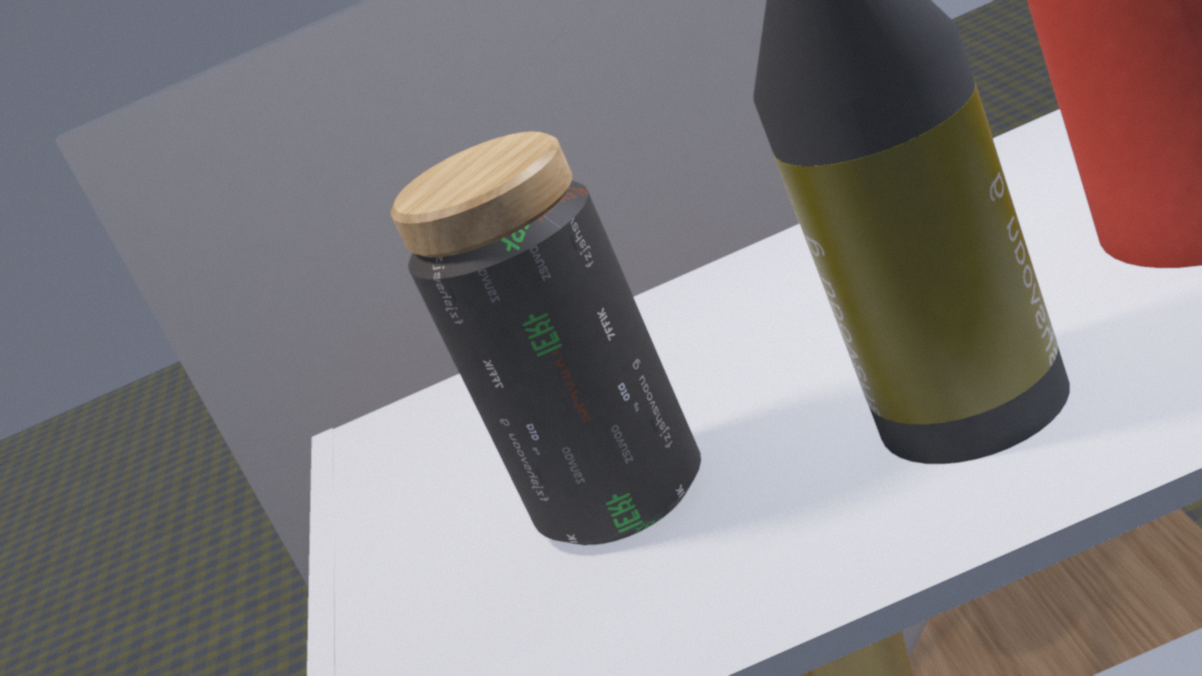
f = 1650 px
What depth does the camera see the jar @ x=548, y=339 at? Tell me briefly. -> The range from the camera to the jar @ x=548, y=339 is 49.9 cm.
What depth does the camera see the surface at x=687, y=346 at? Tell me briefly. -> The range from the camera to the surface at x=687, y=346 is 64.3 cm.
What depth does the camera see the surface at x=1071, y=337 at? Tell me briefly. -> The range from the camera to the surface at x=1071, y=337 is 53.6 cm.
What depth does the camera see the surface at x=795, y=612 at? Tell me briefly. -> The range from the camera to the surface at x=795, y=612 is 46.4 cm.
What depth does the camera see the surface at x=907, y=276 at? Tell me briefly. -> The range from the camera to the surface at x=907, y=276 is 47.1 cm.
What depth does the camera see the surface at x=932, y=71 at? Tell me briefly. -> The range from the camera to the surface at x=932, y=71 is 45.1 cm.
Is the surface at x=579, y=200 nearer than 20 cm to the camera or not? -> no
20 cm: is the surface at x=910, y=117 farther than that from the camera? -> yes
